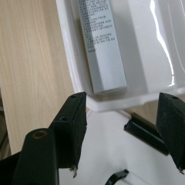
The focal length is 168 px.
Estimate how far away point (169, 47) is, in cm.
26.3
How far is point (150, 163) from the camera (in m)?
0.25
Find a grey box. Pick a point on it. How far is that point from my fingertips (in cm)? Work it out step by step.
Where the fingertips would meet: at (118, 102), depth ≈ 11.2 cm
Grey box: at (102, 46), depth ≈ 17.6 cm
Ahead = object depth - fingertip depth = 17.6 - 11.2 = 6.4 cm
Right of the fingertips ≈ -1.2 cm
Down from the fingertips ≈ -5.4 cm
Distance = √(ahead² + right² + down²) = √(6.4² + (-1.2)² + (-5.4)²) = 8.5 cm
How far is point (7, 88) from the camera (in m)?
0.27
